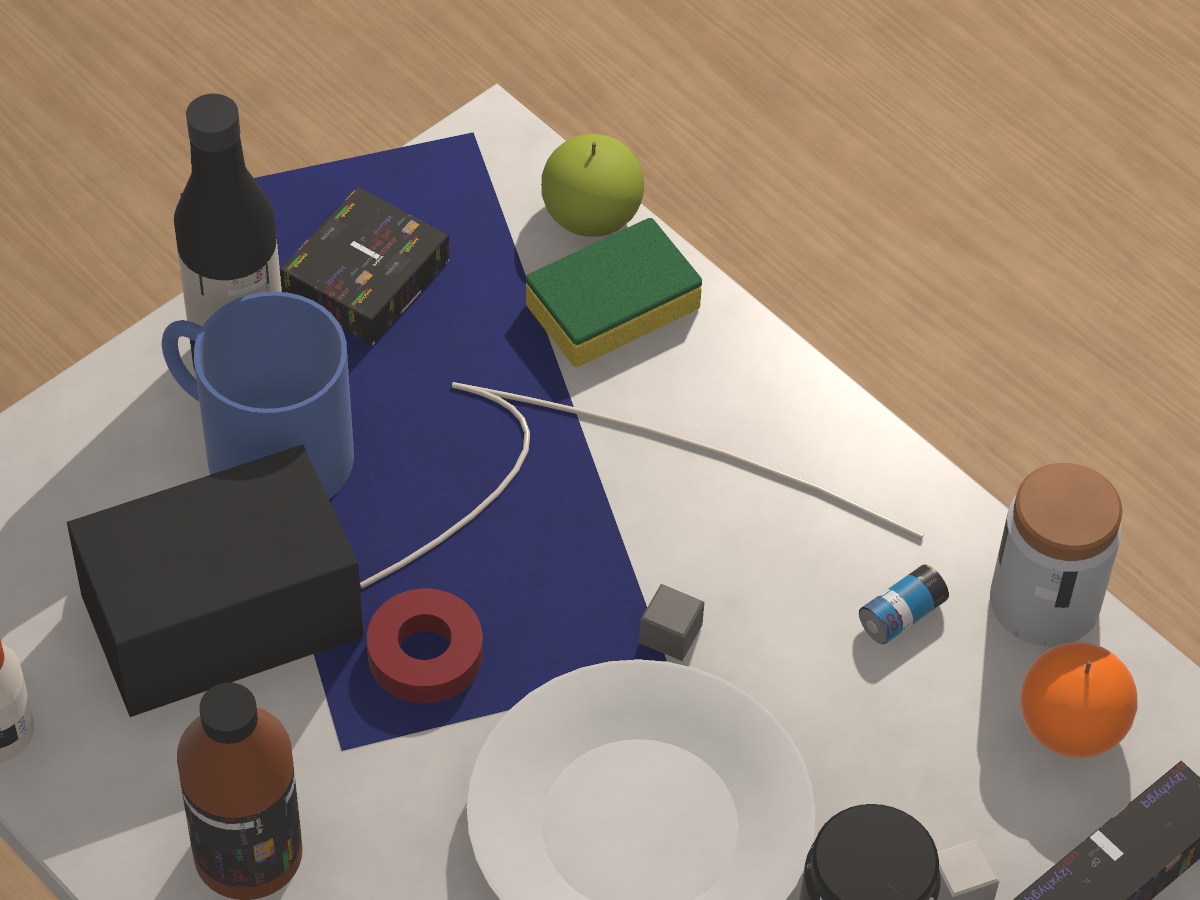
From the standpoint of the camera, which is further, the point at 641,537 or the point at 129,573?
the point at 641,537

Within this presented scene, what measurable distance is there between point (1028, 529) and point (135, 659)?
0.52m

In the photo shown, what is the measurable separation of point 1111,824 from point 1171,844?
35 millimetres

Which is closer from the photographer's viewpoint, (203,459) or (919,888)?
(919,888)

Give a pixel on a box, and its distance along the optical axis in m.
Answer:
(366, 264), 2.003 m

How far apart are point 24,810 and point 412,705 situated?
0.759ft

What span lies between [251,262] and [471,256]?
0.21 metres

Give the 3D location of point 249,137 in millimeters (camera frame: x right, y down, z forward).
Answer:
(-329, -293, 2946)

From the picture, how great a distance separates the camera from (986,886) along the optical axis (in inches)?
69.07

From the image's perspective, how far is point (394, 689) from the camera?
1842 mm

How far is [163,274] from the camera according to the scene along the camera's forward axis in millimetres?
2847

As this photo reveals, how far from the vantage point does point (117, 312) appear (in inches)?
111.04

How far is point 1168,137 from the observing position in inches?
117.04

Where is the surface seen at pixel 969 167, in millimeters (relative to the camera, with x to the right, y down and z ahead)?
(346, -265, 2945)

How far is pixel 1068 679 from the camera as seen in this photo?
70.67 inches

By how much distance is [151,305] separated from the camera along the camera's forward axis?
282.6cm

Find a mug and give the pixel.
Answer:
(268, 373)

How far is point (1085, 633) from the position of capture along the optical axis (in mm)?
1876

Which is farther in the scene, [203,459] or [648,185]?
[648,185]
